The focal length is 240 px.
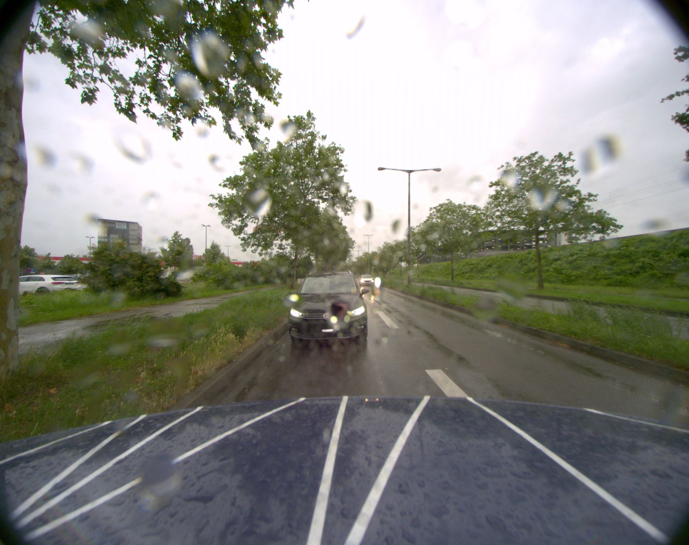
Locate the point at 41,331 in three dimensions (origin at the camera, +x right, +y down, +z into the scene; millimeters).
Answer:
(-9491, 1742, 7555)

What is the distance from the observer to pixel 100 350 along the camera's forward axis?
13.4 ft

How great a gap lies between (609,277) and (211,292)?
36.9 m

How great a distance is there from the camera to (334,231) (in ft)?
101

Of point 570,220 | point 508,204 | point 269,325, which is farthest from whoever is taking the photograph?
point 508,204

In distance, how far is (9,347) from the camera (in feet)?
8.62

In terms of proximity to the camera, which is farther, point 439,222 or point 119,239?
point 439,222

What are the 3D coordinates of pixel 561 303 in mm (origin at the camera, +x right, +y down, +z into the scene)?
(12023, 1581, 13488)

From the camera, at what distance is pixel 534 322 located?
639cm

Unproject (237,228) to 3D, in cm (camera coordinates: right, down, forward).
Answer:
(-734, -318, 1637)

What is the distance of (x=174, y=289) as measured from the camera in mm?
15339

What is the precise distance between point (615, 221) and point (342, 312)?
2182 centimetres

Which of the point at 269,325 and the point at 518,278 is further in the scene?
the point at 518,278

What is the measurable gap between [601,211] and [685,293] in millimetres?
8169

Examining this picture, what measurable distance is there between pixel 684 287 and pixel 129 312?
35.5 m

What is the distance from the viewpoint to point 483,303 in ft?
32.2

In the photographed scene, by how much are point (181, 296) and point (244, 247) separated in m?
5.03

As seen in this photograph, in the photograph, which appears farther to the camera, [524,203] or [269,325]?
[524,203]

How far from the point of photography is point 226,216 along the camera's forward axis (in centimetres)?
1319

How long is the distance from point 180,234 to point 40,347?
94.7ft

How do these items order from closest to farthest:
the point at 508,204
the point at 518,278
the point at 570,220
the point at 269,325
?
1. the point at 269,325
2. the point at 570,220
3. the point at 508,204
4. the point at 518,278

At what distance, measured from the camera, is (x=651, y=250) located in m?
23.3

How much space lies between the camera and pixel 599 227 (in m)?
16.5
